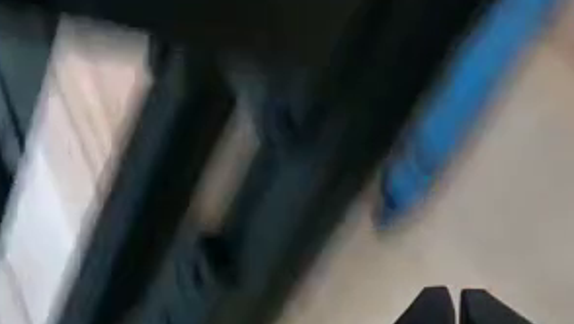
**Question:** Estimate how far the blue crayon @ [520, 34] lies from pixel [100, 79] in the physical scene.
[A] 0.194 meters [B] 0.089 meters
**Answer:** A

**Question:** How far apart, point to point, are pixel [86, 104] and pixel [442, 262]?
[A] 0.108 meters [B] 0.193 meters
**Answer:** B

**Question:** Which is at a greater distance from the camera, the blue crayon @ [520, 34] or pixel [100, 79]?
[A] the blue crayon @ [520, 34] [B] pixel [100, 79]
**Answer:** B

**Question:** Distance of pixel [483, 22] from camera < 0.19 meters?
[A] No [B] Yes
**Answer:** B

**Question:** How far back from the lens is pixel [442, 262]?
[A] 0.124 meters [B] 0.079 meters [C] 0.195 meters
**Answer:** A

**Question:** Which is farther from the spot the photo was taken from, pixel [86, 104] or pixel [276, 268]?
[A] pixel [86, 104] [B] pixel [276, 268]
**Answer:** A

**Question:** If I drew a straight line from pixel [328, 270] to pixel [276, 268], how long would it be?
**Answer:** 0.014 meters

